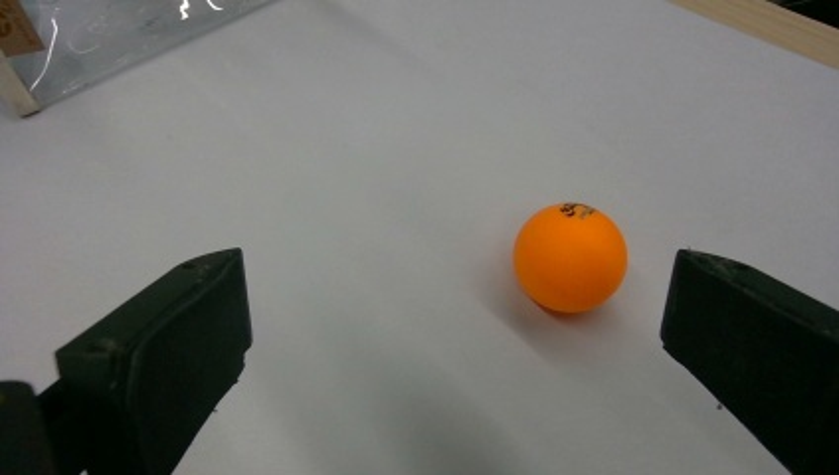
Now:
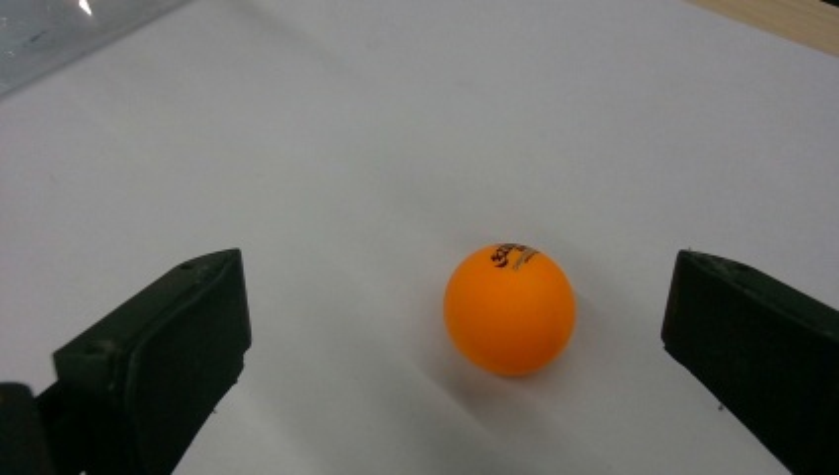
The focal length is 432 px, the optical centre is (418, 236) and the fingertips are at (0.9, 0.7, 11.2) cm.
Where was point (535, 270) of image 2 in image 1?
[597, 222]
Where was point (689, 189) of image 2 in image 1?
[717, 177]
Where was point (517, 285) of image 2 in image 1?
[582, 232]
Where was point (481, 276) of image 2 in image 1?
[552, 223]
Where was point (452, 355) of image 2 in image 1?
[514, 295]
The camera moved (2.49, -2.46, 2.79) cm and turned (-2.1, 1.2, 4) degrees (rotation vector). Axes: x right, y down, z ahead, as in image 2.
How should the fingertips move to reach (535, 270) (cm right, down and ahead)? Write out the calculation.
In image 1: (597, 222)
Lens distortion: small
Without the rotation = (597, 222) rotated by (2.1, -1.2, -4) degrees = (585, 194)
Parallax in y = 194 - 270 = -76 px
Pixels from centre = 194 - 236 = -42 px
Depth = (focal length · move down - pixels from centre · move ahead) / parallax = (432 · (-2.46) - (-42) · 2.79) / (-76) = (-1062.72 - (-117.18)) / (-76) = -945.54 / (-76) = 12.4 cm
Right of the camera = (x - centre x) · depth / focal length = (535 - 418) · 12.4 / 432 = 3.4 cm
Down from the camera = (y - centre y) · depth / focal length = (270 - 236) · 12.4 / 432 = 1.0 cm
From the fingertips = (right, down, depth) - fingertips = (3.4, 1.0, 12.4) - (0.9, 0.7, 11.2) = (2.5, 0.3, 1.2) cm
Between the fingers? maybe
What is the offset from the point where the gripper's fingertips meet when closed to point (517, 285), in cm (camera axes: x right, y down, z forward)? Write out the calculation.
In image 1: (582, 232)
Lens distortion: small
Without the rotation = (582, 232) rotated by (2.1, -1.2, -4) degrees = (571, 205)
Parallax in y = 205 - 285 = -80 px
Pixels from centre = 205 - 236 = -31 px
Depth = (focal length · move down - pixels from centre · move ahead) / parallax = (432 · (-2.46) - (-31) · 2.79) / (-80) = (-1062.72 - (-86.49)) / (-80) = -976.23 / (-80) = 12.2 cm
Right of the camera = (x - centre x) · depth / focal length = (517 - 418) · 12.2 / 432 = 2.8 cm
Down from the camera = (y - centre y) · depth / focal length = (285 - 236) · 12.2 / 432 = 1.4 cm
From the fingertips = (right, down, depth) - fingertips = (2.8, 1.4, 12.2) - (0.9, 0.7, 11.2) = (1.9, 0.7, 1.0) cm
Between the fingers? maybe
